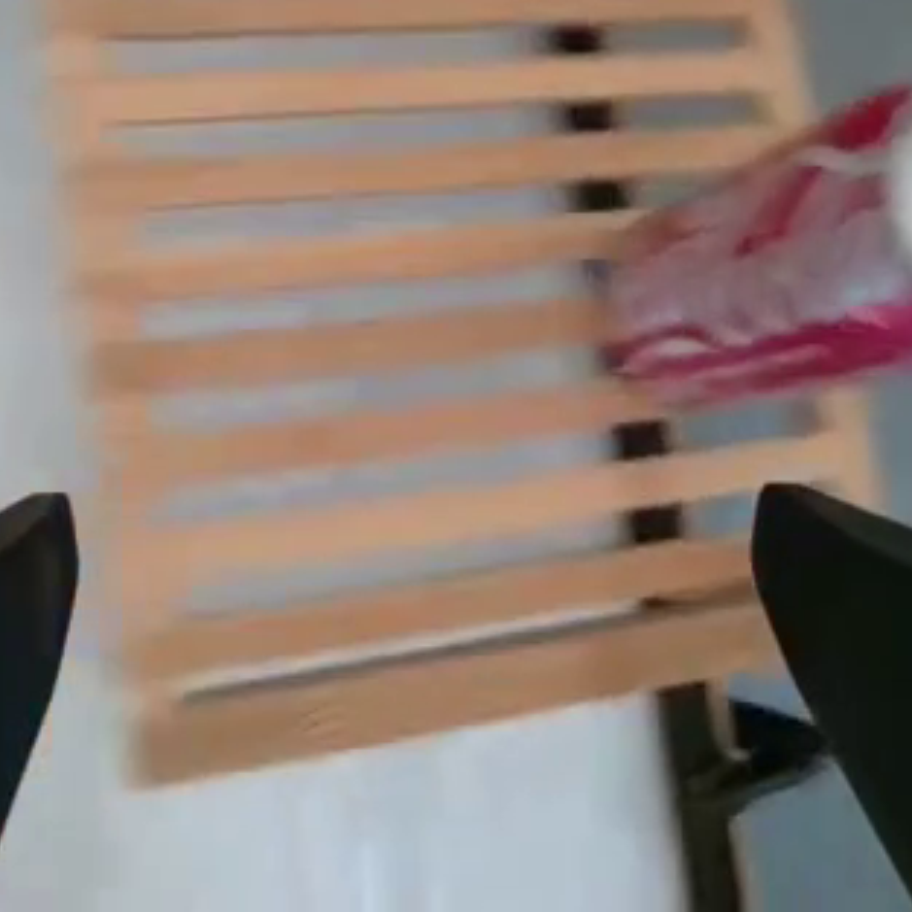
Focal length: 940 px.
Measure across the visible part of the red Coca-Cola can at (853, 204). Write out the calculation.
Real span ≈ 5.7 cm
Endpoints: (838, 111), (880, 367)
Apparent span = √((880 − 838)² + (367 − 111)²) = 259 px
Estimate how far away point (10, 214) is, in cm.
44.2
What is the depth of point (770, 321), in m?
0.228
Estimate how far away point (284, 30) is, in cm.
29.9
